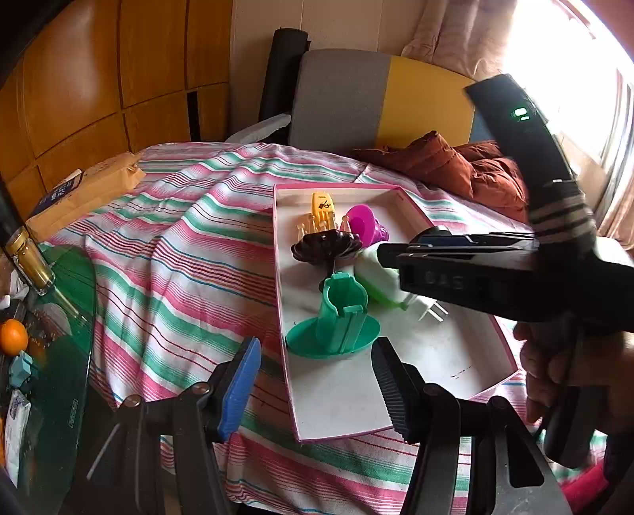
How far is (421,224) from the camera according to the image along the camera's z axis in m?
0.286

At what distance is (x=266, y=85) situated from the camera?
847 mm

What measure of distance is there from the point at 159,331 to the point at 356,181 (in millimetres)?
351

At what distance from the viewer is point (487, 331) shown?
181mm

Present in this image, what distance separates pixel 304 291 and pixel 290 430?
0.399ft

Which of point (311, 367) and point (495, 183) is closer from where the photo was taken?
point (311, 367)

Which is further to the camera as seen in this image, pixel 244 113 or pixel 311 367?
pixel 244 113

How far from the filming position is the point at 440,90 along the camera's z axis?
63.9cm

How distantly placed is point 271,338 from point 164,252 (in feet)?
0.549

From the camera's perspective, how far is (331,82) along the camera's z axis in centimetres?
74.9

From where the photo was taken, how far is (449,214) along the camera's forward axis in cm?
34.3

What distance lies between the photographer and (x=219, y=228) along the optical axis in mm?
287

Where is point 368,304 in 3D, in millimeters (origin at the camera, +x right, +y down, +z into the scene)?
(48, 25, 215)

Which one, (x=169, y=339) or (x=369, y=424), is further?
(x=169, y=339)

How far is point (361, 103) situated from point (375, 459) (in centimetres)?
104.2

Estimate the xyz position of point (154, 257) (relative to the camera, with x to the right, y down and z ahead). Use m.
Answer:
(-0.179, -0.022, 0.229)

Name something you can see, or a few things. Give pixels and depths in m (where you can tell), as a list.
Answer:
- purple funnel-shaped toy (367, 225): 0.229 m
- rust-brown jacket (468, 170): 0.392 m
- green glass table (60, 357)
- dark brown stand (327, 246): 0.193 m
- yellow toy (322, 207): 0.265 m
- tan parcel (91, 186)

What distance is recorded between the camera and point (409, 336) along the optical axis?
0.636ft
